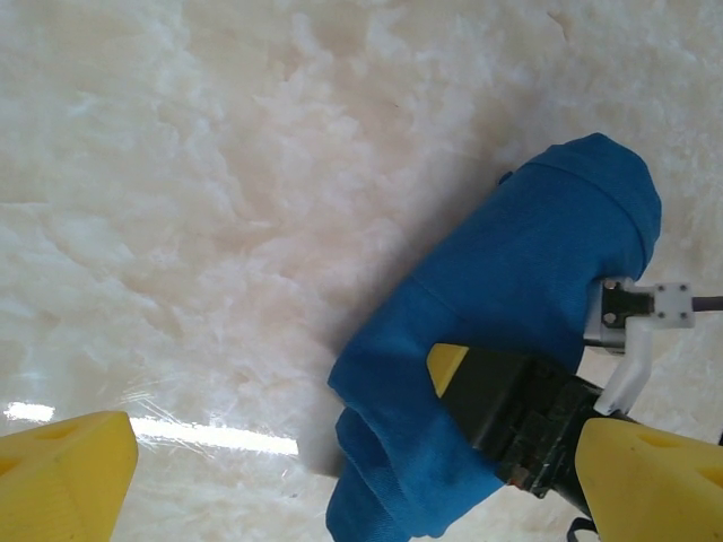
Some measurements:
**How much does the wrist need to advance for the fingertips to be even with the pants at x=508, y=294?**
Something like 6.4 in.

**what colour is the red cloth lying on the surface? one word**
Blue

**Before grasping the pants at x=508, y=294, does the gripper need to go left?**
No.

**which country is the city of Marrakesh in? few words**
Morocco

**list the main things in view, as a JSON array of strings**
["folded fabric", "black robot gripper with yellow tip", "white bracket with cable", "yellow gripper fingers", "marbled surface"]

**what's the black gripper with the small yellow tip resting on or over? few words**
the folded cloth

